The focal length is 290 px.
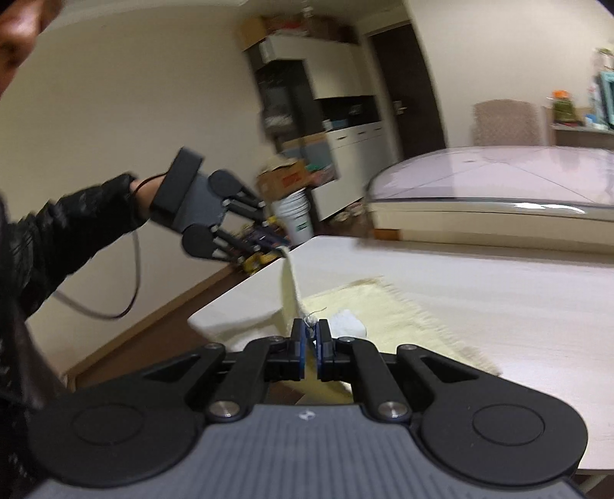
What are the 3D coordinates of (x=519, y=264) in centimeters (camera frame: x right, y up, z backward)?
(35.4, -0.4, -38.0)

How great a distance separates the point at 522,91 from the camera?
1.118m

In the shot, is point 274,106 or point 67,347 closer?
point 67,347

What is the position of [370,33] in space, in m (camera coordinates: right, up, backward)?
(0.805, 2.851, -2.663)

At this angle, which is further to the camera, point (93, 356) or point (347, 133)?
point (347, 133)

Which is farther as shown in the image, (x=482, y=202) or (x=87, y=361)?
(x=87, y=361)

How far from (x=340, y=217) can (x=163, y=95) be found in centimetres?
194.6

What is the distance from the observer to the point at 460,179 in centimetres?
57.7

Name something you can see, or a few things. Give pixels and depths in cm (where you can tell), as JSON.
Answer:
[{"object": "white worktop", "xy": [499, 292], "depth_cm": 34.3}, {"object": "glass-topped table", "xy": [499, 180]}]

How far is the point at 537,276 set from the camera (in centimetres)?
33.3

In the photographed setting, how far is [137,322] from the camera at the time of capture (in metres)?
1.884

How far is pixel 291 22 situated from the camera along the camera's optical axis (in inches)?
83.84

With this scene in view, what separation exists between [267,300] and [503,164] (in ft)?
2.333

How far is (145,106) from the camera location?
167.7 cm

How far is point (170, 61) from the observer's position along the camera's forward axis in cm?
170.1

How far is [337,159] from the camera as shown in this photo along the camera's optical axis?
270.2 cm

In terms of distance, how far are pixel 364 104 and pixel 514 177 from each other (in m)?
3.190

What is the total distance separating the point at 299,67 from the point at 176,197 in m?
2.718
